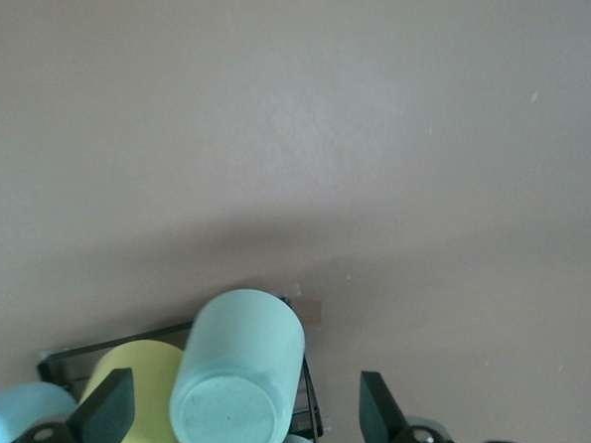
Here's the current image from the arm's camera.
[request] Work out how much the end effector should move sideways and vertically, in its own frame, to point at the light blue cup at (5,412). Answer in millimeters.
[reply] Move 137 mm to the left and 40 mm down.
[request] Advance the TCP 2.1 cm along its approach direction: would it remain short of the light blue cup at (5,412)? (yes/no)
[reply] yes
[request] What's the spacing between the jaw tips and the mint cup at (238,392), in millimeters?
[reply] 22 mm from the fingertips.
